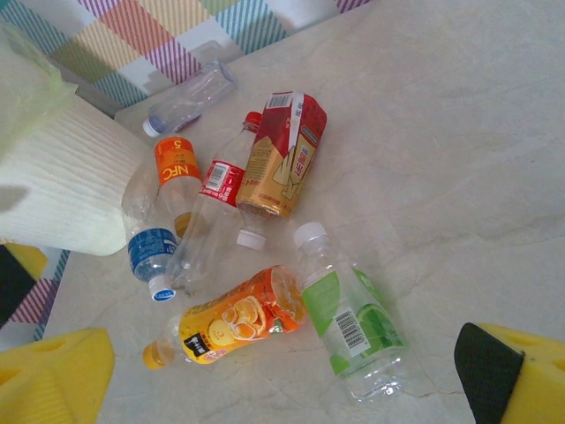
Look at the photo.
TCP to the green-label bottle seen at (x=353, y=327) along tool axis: 0.133 meters
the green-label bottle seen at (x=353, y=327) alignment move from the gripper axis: 0.056 meters to the right, 0.124 meters down
